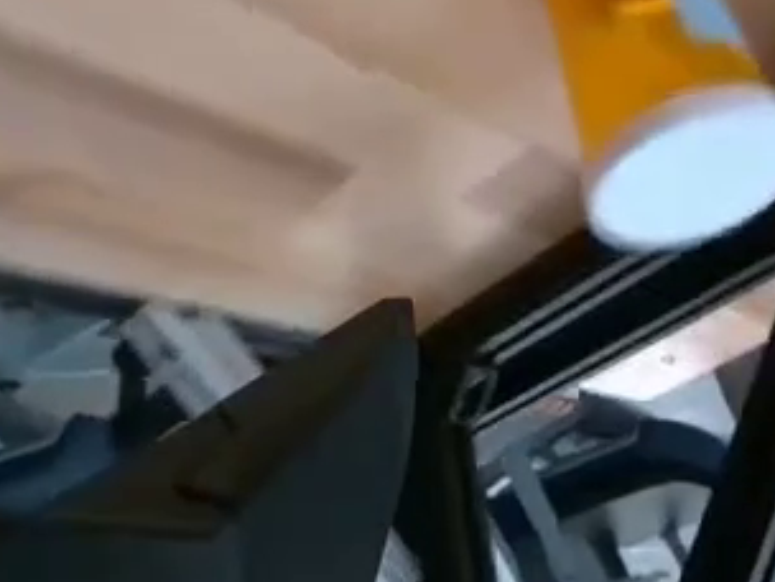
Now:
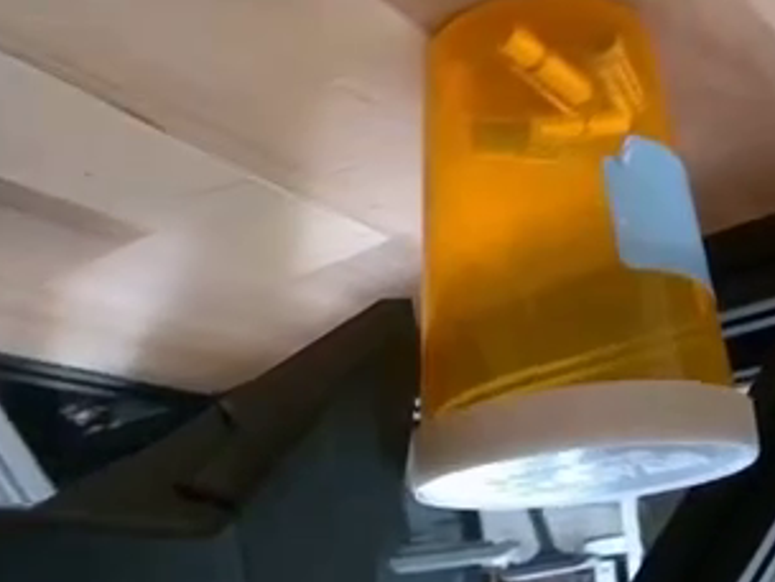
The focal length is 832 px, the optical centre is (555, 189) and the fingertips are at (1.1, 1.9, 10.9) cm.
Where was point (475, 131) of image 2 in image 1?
[580, 13]
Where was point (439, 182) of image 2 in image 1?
[568, 51]
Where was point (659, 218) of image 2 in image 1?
[709, 19]
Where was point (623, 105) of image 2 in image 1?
out of view
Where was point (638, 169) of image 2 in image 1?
out of view
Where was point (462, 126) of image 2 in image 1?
[571, 10]
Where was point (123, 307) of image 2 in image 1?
[337, 253]
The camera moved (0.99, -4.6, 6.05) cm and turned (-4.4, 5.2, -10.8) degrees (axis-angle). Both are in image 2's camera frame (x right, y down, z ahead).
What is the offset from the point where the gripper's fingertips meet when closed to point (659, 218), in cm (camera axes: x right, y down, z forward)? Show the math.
Same point in image 1: (709, 19)
Lens distortion: small
Without the rotation = (709, 19) rotated by (4.4, -5.2, 10.8) degrees = (669, -20)
Parallax in y = -20 - 218 = -238 px
Pixels from centre = -20 - 189 = -209 px
Depth = (focal length · move down - pixels from centre · move ahead) / parallax = (832 · (-4.6) - (-209) · 6.05) / (-238) = (-3827.2 - (-1264.45)) / (-238) = -2562.75 / (-238) = 10.8 cm
Right of the camera = (x - centre x) · depth / focal length = (659 - 555) · 10.8 / 832 = 1.4 cm
Down from the camera = (y - centre y) · depth / focal length = (218 - 189) · 10.8 / 832 = 0.4 cm
From the fingertips = (right, down, depth) - fingertips = (1.4, 0.4, 10.8) - (1.1, 1.9, 10.9) = (0.3, -1.5, -0.1) cm
If I closed now, would that point be between the fingertips? maybe
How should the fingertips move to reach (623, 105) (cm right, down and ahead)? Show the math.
Same point in image 1: out of view, so can't triangulate
Depth ≈ 11.2 cm
Right of the camera = (x - centre x) · depth / focal length = (623 - 555) · 11.2 / 832 = 0.9 cm
Down from the camera = (y - centre y) · depth / focal length = (105 - 189) · 11.2 / 832 = -1.1 cm
From the fingertips = (right, down, depth) - fingertips = (0.9, -1.1, 11.2) - (1.1, 1.9, 10.9) = (-0.2, -3.0, 0.3) cm
If I closed now, would that point be between the fingertips? no
